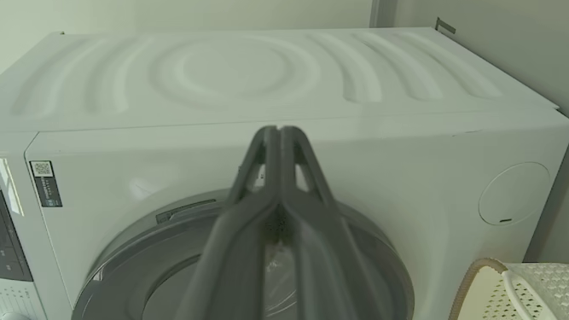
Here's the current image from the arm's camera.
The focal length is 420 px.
The image puts the point at (445, 47) at a depth of 0.79 m.
Looking at the point at (149, 3) and the washing machine @ (248, 77), what sits nearer the lens is the washing machine @ (248, 77).
Taking depth into account, the point at (17, 40) and the washing machine @ (248, 77) are 0.69 m apart.
For the point at (442, 262) versus the point at (79, 318), closer to the camera is the point at (79, 318).
Between the point at (449, 123) and the point at (17, 40), the one more in the foreground is the point at (449, 123).
In camera coordinates, the point at (541, 235) has a depth of 0.64 m.
As the crow flies, the point at (149, 3) to the point at (541, 235) is 0.94 m.
From the point at (442, 262) to the point at (449, 123) it is 0.21 m.
